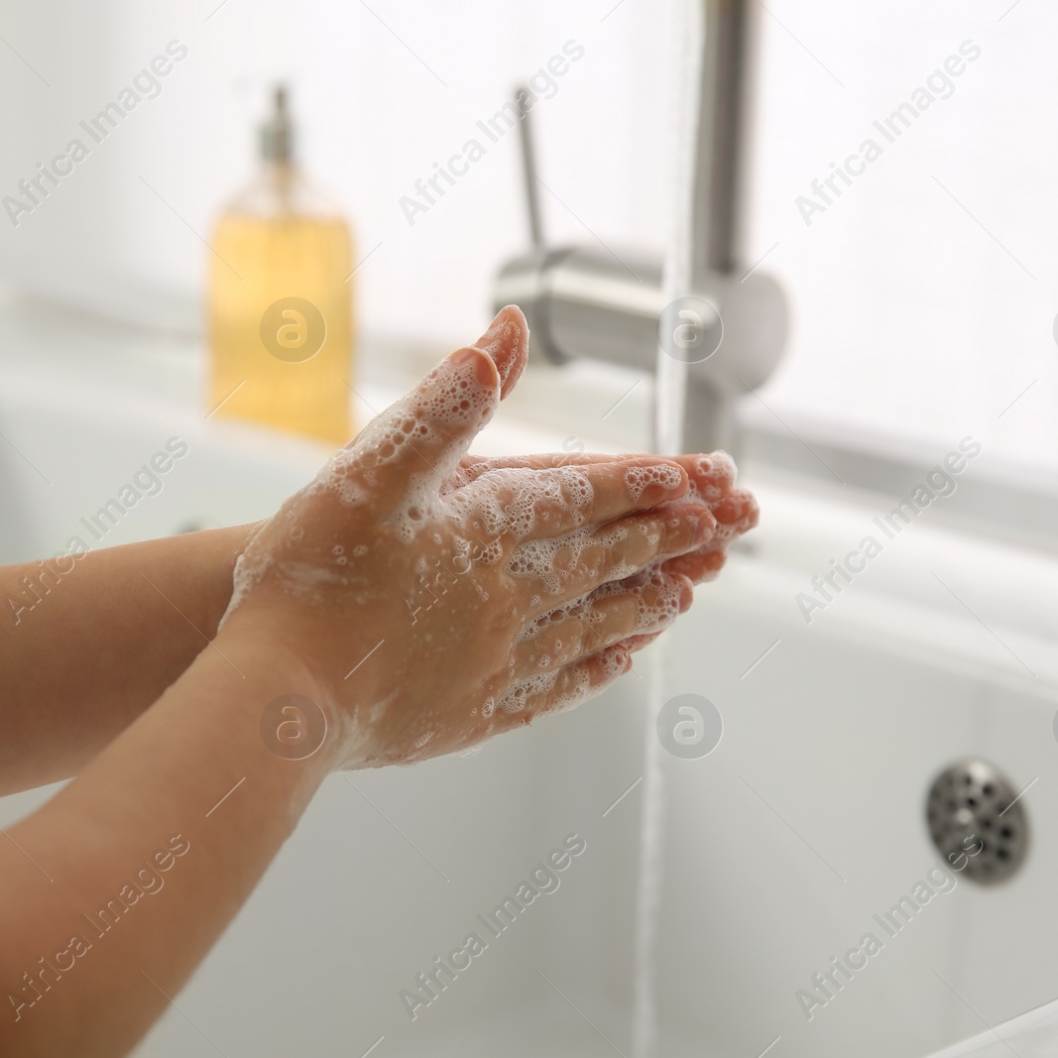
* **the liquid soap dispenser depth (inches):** 42.9
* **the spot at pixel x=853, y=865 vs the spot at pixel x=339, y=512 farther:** spot at pixel x=853, y=865
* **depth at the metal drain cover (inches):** 32.9
